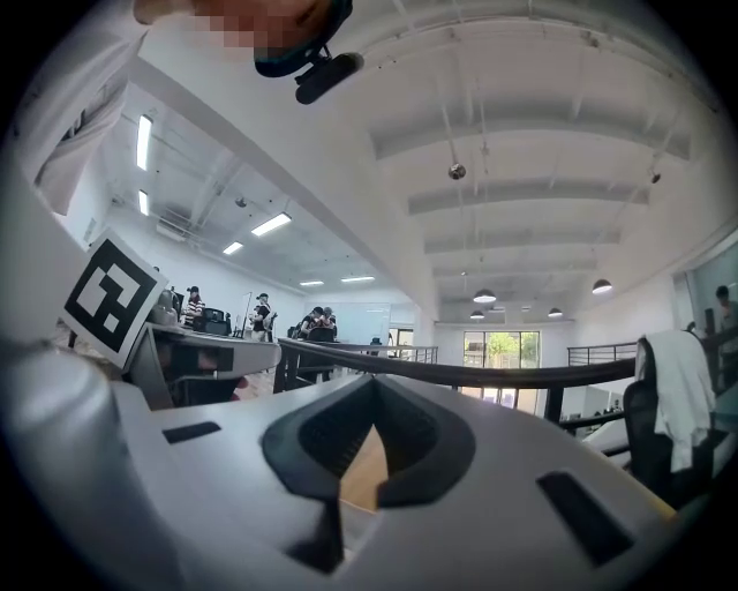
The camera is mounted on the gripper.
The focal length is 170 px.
<question>Estimate depth: the spot at pixel column 488, row 202.
Options: 4.96 metres | 2.59 metres</question>
<answer>2.59 metres</answer>
<question>Is the spot at pixel column 517, row 186 or the spot at pixel column 511, row 352 the nearer one?
Options: the spot at pixel column 511, row 352 | the spot at pixel column 517, row 186</question>
<answer>the spot at pixel column 517, row 186</answer>
<question>Range to the spot at pixel column 452, row 266?
Options: 4.78 metres | 6.81 metres</question>
<answer>4.78 metres</answer>
<question>Which one is closer up, the spot at pixel column 246, row 297 or the spot at pixel column 260, row 281?
Options: the spot at pixel column 260, row 281 | the spot at pixel column 246, row 297</question>
<answer>the spot at pixel column 246, row 297</answer>
<question>If I'm looking through this camera, how far away is the spot at pixel column 256, row 211?
Options: 3.51 metres | 15.06 metres | 9.27 metres | 5.70 metres</question>
<answer>3.51 metres</answer>
<question>In three-dimensional space, how far apart are the spot at pixel column 260, row 281 and the spot at pixel column 511, row 352?
Options: 8.80 metres | 16.08 metres</question>
<answer>8.80 metres</answer>
